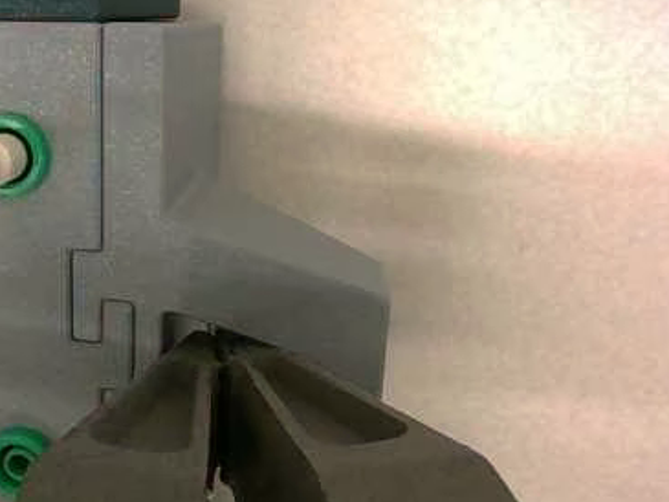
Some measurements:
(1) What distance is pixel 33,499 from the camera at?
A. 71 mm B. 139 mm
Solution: A
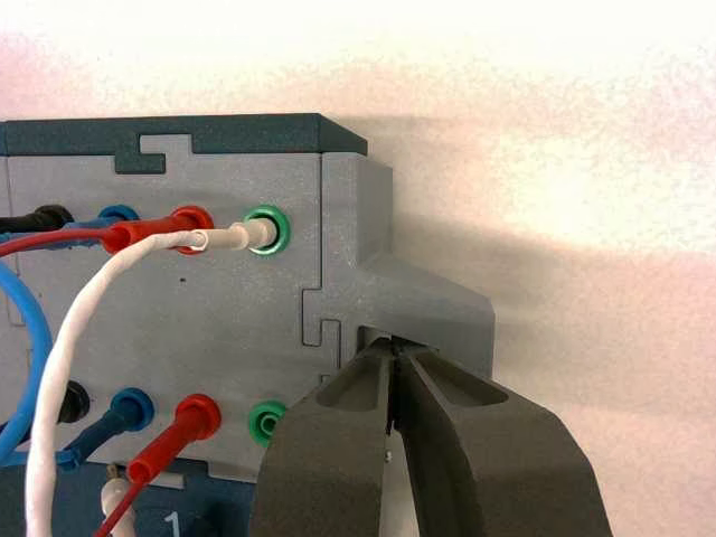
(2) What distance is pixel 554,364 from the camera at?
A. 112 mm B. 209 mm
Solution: B
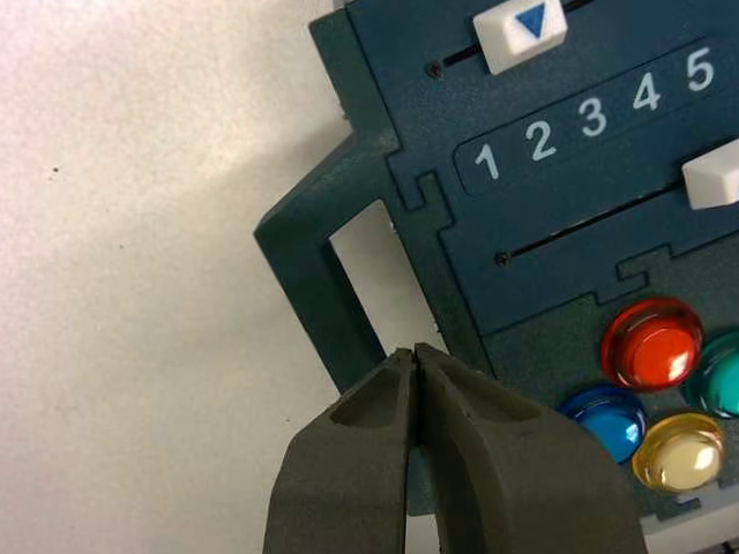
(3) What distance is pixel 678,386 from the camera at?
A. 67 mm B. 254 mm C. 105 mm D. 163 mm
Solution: D
